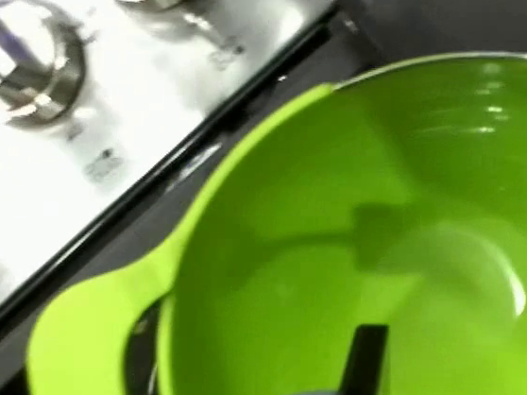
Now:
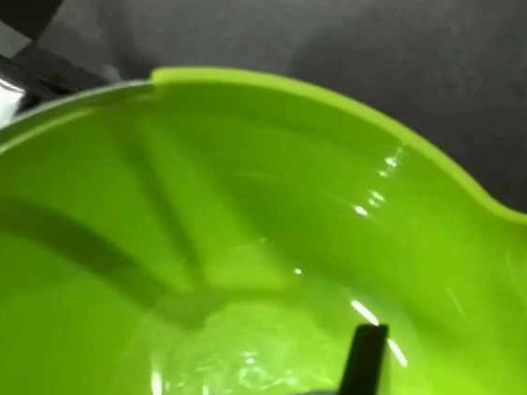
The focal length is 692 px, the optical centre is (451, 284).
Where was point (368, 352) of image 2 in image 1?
on the gripper
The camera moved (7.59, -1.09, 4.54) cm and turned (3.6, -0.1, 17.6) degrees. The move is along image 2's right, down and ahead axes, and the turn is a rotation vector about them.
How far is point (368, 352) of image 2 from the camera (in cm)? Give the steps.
Match in image 1: it moves with the camera, so can't triangulate
Depth ≈ 13.9 cm
